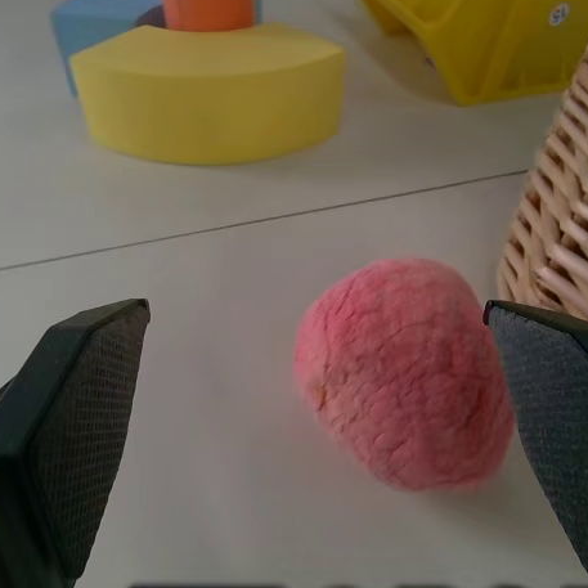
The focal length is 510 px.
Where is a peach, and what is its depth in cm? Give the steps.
Position in the image: (407, 376)
Endpoints: (364, 268), (437, 488)
Apparent size = sqrt((437 - 364)^2 + (488 - 268)^2) = 232 px
True size ≈ 6.0 cm
Distance from the camera = focal length * true size / apparent size = 510 * 6.0 / 232 = 13.2 cm
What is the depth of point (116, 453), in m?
0.084
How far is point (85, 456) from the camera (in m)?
0.071
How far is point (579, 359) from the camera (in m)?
0.073
